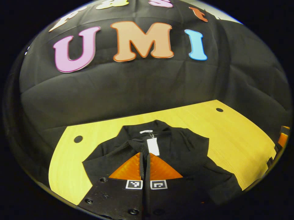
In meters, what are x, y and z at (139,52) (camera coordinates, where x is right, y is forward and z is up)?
(-0.035, 0.402, 0.326)

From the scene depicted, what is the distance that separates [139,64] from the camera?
434mm

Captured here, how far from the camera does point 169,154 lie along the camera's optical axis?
260 mm

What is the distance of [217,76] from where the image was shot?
0.557 metres

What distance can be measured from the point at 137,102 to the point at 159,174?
1.580 ft

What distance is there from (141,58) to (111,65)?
0.153 meters

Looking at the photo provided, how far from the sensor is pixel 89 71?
384 millimetres

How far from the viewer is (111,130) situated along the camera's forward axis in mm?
416

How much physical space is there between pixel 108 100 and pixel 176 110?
0.390 meters

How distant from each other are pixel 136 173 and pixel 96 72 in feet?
1.605

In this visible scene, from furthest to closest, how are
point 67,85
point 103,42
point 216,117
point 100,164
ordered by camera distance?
1. point 216,117
2. point 67,85
3. point 103,42
4. point 100,164

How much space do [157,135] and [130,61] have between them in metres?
0.400

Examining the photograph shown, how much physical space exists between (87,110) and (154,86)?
404 mm

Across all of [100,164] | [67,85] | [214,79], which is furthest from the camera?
[214,79]

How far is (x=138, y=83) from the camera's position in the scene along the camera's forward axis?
1.598 ft

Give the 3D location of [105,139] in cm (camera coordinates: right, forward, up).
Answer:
(-16.9, 35.6, -14.0)

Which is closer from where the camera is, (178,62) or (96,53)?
(96,53)

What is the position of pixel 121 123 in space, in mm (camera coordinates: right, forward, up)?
(-128, 465, -77)

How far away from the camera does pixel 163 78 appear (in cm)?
50.1

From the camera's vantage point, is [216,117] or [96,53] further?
[216,117]

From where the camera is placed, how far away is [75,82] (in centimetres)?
38.4

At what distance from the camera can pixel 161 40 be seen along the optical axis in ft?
1.278

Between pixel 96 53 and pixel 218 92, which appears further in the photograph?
pixel 218 92
